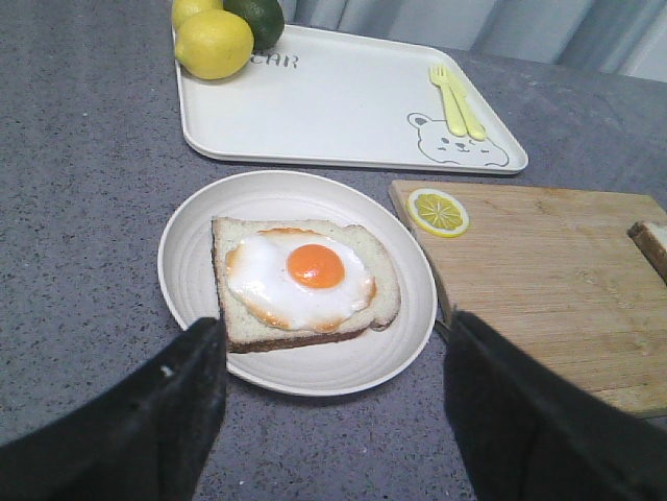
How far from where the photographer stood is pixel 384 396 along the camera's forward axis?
0.33m

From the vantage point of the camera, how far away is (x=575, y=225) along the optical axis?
50.0 centimetres

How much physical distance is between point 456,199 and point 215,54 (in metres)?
0.27

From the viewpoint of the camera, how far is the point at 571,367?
14.69 inches

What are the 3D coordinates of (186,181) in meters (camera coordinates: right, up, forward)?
(-0.122, 0.038, 0.420)

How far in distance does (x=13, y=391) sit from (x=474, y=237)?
0.35 m

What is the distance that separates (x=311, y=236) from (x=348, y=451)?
15.0cm

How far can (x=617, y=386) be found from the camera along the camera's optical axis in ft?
1.22

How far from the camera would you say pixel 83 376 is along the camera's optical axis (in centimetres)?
28.9

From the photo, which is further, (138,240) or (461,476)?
(138,240)

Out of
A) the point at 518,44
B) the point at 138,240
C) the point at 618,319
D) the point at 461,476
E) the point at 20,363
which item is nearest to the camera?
the point at 20,363

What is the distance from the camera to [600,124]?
0.71m

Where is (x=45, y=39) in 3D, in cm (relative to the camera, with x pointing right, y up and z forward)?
(-28.1, 18.3, 50.1)

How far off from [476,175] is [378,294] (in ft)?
0.78

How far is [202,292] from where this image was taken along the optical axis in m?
0.34

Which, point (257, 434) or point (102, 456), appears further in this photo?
point (257, 434)

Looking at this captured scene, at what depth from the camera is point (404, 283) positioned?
386mm

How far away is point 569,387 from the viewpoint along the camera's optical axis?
0.267 ft

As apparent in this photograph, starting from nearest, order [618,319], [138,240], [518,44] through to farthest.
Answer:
[138,240] → [618,319] → [518,44]

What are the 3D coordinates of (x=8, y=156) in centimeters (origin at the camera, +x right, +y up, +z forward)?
(-24.4, 5.3, 38.7)

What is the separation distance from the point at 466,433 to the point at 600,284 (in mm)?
404

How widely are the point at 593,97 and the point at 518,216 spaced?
0.40 m
